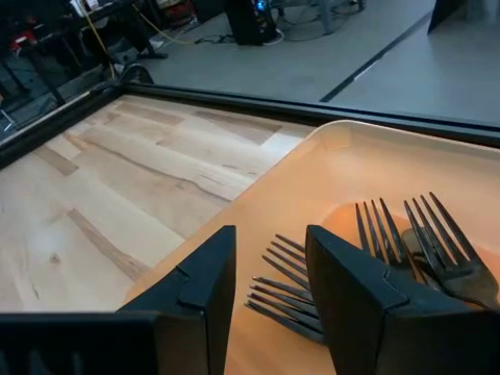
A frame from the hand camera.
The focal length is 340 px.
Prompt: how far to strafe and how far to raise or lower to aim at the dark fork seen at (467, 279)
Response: Translate 4.3 inches right and 2.2 inches down.

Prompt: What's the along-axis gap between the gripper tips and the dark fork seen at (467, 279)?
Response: That'd be 2.2 inches.

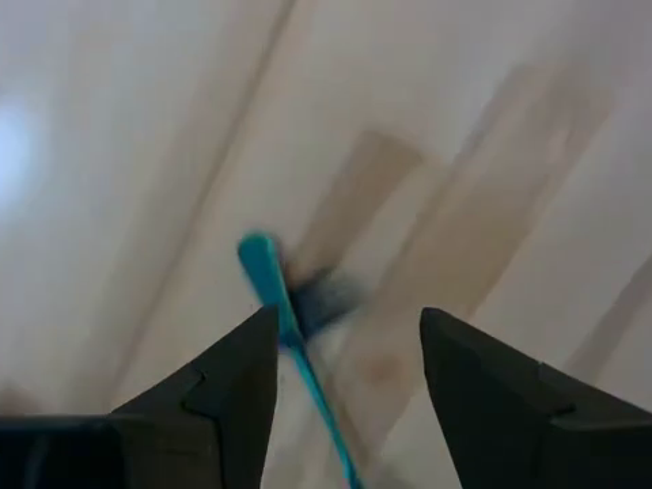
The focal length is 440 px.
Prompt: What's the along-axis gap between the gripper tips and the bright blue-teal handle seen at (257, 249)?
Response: That'd be 4.4 inches.

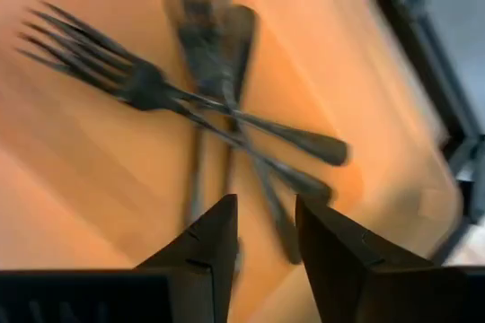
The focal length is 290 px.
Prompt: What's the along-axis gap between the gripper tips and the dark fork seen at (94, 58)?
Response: That'd be 2.5 inches.

